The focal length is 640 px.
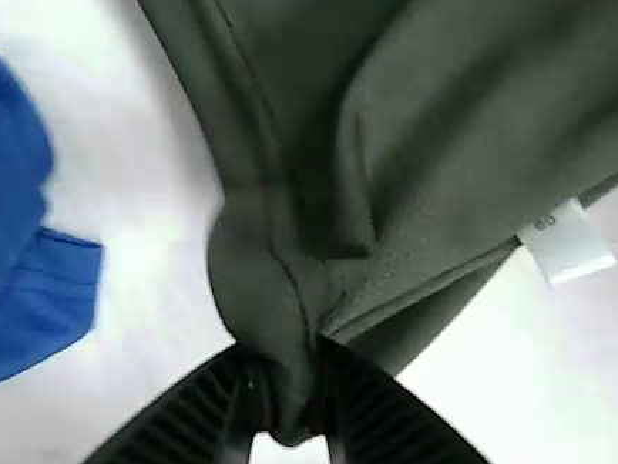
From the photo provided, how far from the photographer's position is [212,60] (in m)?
0.161

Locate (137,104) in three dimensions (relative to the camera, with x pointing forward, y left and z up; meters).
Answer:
(0.173, 0.045, 0.033)

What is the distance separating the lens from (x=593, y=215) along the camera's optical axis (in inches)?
7.17

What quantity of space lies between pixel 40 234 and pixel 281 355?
0.315 ft

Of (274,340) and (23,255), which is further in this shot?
(23,255)

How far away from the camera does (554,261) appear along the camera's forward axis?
168 mm

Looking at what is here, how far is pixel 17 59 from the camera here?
17.0cm

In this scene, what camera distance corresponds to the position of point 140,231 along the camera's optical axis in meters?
0.187

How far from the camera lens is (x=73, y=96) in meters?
0.173

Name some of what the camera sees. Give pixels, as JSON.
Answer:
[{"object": "dark shirt", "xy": [442, 88]}]

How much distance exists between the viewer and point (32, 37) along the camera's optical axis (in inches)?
6.59

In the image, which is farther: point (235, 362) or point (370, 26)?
point (370, 26)

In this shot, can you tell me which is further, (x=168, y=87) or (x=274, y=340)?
(x=168, y=87)

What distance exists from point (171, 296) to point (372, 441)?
0.362 ft

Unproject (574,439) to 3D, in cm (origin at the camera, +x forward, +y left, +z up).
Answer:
(21.3, -9.0, -7.0)

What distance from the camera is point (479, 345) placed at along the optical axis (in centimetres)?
19.9

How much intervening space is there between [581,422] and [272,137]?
0.140 m

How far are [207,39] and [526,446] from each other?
164mm
